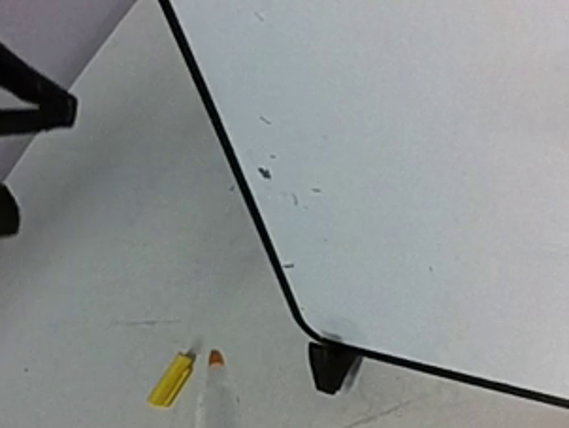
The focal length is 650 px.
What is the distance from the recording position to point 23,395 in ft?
1.68

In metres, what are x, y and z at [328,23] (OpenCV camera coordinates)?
(0.016, -0.068, 0.226)

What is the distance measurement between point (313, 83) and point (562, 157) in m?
0.10

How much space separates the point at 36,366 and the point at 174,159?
0.22 metres

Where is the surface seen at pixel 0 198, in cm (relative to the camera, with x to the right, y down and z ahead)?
(-10.8, -0.7, 23.3)

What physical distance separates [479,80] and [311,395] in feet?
0.76

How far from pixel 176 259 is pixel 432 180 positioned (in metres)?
0.29

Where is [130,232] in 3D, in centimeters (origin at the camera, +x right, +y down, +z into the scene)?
(-13.1, 1.6, 54.2)

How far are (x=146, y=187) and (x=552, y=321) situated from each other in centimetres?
39.1

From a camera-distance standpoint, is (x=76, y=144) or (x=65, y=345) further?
(x=76, y=144)

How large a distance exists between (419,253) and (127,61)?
1.672 ft

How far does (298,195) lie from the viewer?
0.975 feet

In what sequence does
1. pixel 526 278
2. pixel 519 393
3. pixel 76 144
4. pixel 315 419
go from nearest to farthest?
1. pixel 526 278
2. pixel 519 393
3. pixel 315 419
4. pixel 76 144

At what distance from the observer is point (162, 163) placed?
0.56 meters

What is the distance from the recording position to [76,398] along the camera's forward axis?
18.83 inches

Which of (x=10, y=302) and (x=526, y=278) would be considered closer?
(x=526, y=278)

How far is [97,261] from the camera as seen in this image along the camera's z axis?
0.55m

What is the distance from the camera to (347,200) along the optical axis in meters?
0.28

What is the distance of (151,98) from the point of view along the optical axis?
627 millimetres

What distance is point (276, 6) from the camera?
234 mm

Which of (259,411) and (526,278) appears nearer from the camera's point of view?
(526,278)

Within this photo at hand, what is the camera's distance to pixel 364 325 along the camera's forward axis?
1.085 feet

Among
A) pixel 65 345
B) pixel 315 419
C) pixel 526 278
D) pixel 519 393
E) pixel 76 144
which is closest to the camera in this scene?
pixel 526 278
